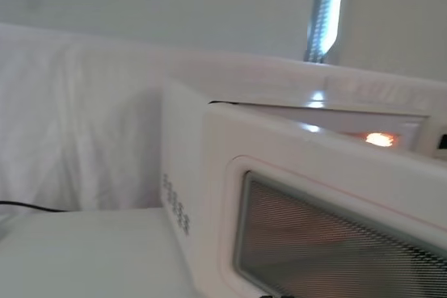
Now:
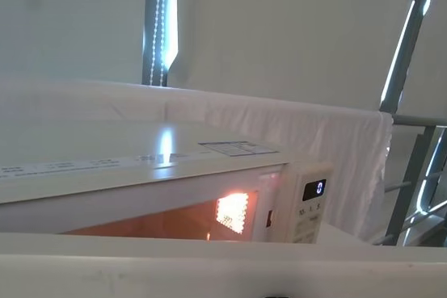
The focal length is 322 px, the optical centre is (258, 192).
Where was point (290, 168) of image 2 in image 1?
[431, 120]
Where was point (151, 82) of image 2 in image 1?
[311, 62]
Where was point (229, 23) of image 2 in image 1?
[383, 10]
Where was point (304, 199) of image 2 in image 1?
[440, 148]
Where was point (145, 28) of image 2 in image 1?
[311, 20]
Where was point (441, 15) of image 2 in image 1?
out of view
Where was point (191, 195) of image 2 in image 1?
[354, 125]
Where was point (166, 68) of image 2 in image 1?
[323, 52]
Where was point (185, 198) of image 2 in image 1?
[350, 126]
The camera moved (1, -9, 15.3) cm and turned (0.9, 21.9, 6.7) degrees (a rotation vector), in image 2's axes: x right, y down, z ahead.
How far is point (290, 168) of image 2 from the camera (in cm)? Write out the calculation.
Same point in image 1: (431, 120)
Lens distortion: small
With the camera's turn undone = (431, 120) rotated by (-0.9, -21.9, -6.7) degrees = (286, 122)
Disparity in y = 122 - 168 = -46 px
Pixels from centre = 122 - 192 = -70 px
Depth = (focal length × move down - pixels from centre × move ahead) / disparity = (322 × (-9) - (-70) × 15.3) / (-46) = (-2898 - (-1071)) / (-46) = -1827 / (-46) = 39.7 cm
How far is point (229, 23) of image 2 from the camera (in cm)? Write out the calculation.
Same point in image 1: (383, 10)
Lens distortion: small
With the camera's turn undone = (383, 10) rotated by (-0.9, -21.9, -6.7) degrees = (234, 21)
Disparity in x = 234 - 229 = 5 px, too small to triangulate
Depth by eye ≈ 92.0 cm
